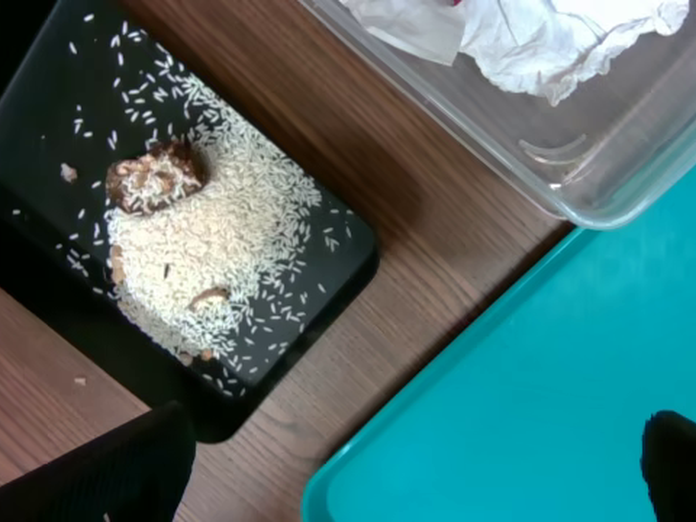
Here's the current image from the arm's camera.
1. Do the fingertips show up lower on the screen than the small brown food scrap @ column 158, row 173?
Yes.
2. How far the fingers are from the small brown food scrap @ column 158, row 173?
About 26.0 cm.
